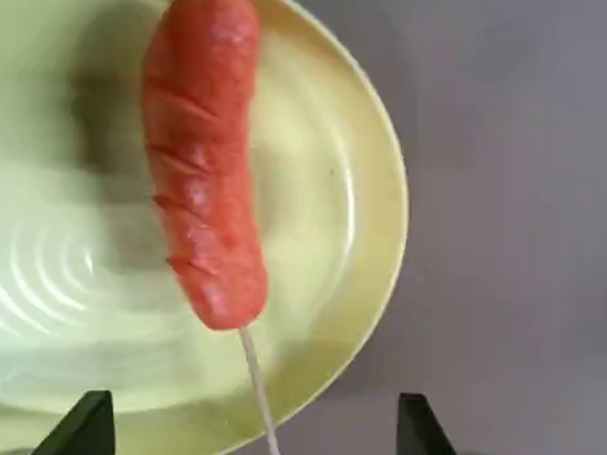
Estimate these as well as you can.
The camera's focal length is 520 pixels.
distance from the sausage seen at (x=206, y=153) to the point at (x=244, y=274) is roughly 1.5 inches
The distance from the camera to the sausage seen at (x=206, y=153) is 4.8 inches.
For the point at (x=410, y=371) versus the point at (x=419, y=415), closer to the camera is the point at (x=419, y=415).
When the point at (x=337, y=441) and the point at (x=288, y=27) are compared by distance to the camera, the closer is the point at (x=288, y=27).
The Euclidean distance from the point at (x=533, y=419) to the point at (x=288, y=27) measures 10.9 inches.
